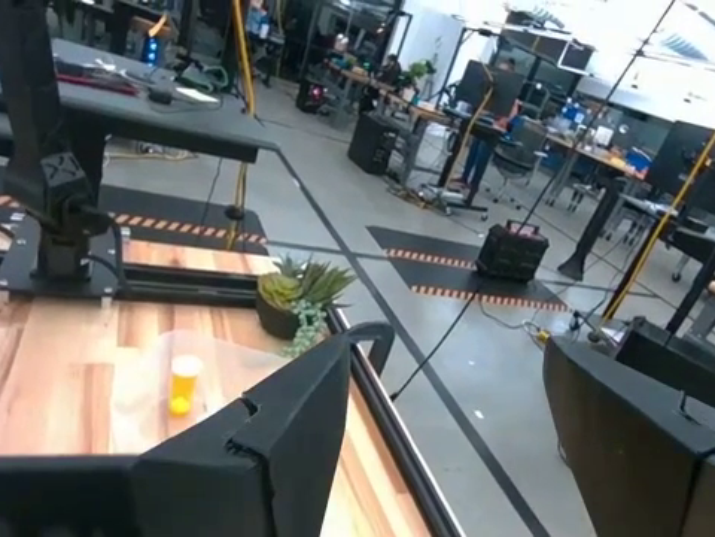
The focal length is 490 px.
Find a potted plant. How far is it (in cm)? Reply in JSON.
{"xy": [300, 290], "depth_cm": 69.9}
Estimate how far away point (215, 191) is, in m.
3.40
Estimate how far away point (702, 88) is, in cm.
461.5
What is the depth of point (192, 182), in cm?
341.4
